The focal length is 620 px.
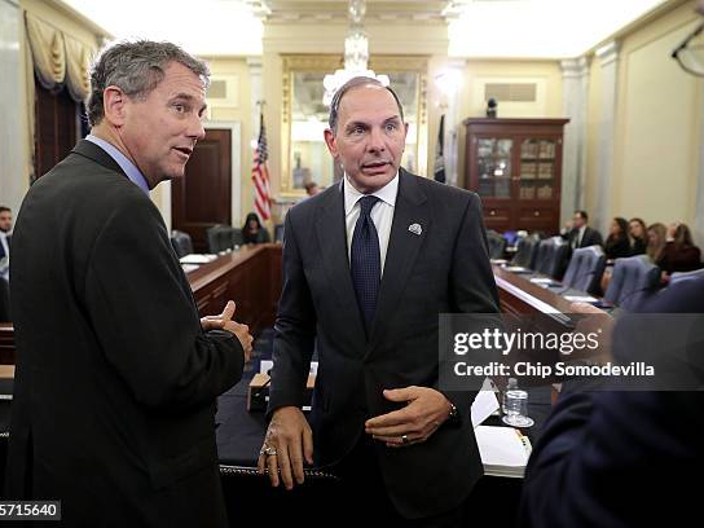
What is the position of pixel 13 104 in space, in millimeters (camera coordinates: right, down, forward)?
(-3813, -1802, 7098)

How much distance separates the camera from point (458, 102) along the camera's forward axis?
1100cm

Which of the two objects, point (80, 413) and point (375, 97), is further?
point (375, 97)

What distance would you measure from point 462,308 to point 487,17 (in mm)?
9295

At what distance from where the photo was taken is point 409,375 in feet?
4.37

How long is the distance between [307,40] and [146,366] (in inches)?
373

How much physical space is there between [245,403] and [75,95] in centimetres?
761

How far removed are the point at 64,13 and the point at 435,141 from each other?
219 inches

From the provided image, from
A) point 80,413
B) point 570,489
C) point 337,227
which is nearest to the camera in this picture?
point 570,489

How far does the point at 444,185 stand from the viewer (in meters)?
1.46

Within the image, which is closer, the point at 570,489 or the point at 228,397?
the point at 570,489

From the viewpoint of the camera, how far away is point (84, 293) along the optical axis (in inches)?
41.1

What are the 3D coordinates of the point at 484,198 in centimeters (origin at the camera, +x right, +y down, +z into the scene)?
(226, -111, 1050)

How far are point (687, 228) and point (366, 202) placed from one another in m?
6.57

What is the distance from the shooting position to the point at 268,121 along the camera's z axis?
9.96 metres

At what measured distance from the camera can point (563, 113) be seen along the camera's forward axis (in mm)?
10940

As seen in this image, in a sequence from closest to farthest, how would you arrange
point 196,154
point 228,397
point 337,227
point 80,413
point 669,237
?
point 80,413 < point 337,227 < point 228,397 < point 669,237 < point 196,154

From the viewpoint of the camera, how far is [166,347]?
1034mm

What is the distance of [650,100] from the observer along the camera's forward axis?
8438 mm

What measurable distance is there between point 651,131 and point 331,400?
332 inches

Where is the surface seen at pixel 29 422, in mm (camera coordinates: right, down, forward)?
(-576, 283, 1123)

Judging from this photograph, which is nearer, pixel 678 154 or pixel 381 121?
pixel 381 121

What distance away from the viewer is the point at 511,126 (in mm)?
10420
